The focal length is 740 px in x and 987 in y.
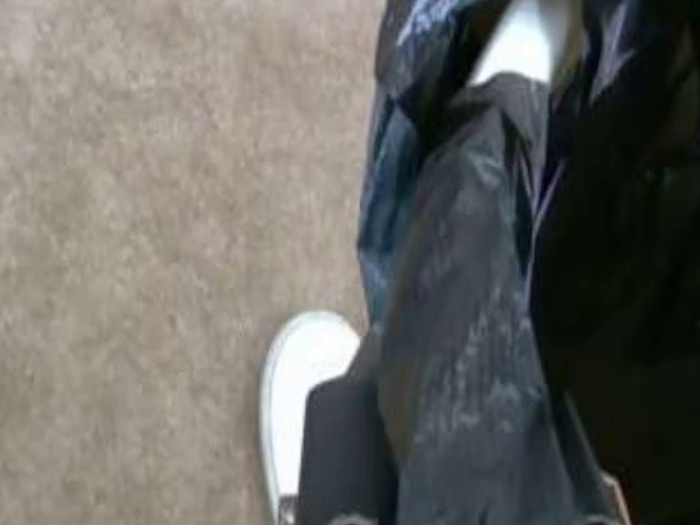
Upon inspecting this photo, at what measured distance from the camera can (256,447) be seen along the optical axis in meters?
0.572

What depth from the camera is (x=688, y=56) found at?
0.447 feet

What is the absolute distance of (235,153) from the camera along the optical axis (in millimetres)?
683

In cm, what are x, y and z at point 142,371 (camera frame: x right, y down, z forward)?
(-15.5, 6.2, 55.6)

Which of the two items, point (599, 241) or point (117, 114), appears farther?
point (117, 114)

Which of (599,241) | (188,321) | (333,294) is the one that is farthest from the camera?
(333,294)

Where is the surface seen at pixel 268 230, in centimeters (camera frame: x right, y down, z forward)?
(-7.1, -2.0, 66.2)

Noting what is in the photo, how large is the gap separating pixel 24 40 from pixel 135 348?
226 millimetres

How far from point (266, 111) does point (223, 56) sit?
0.057m

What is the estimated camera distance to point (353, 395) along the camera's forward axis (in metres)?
0.124

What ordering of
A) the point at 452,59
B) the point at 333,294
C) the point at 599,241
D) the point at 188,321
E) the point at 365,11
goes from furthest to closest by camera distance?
the point at 365,11, the point at 333,294, the point at 188,321, the point at 599,241, the point at 452,59

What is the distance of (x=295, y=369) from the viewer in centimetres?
59.1

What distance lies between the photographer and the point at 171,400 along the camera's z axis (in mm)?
557

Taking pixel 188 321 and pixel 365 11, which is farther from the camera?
pixel 365 11

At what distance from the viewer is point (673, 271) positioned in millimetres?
192

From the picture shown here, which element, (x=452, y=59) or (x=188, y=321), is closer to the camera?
(x=452, y=59)

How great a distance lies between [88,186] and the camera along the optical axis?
60.1 centimetres

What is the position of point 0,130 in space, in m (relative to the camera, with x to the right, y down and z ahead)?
(-0.269, -0.075, 0.587)

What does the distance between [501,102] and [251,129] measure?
61.1 centimetres

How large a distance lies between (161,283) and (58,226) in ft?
0.270

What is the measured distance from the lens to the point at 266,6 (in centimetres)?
78.5

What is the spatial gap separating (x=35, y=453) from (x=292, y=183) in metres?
0.298
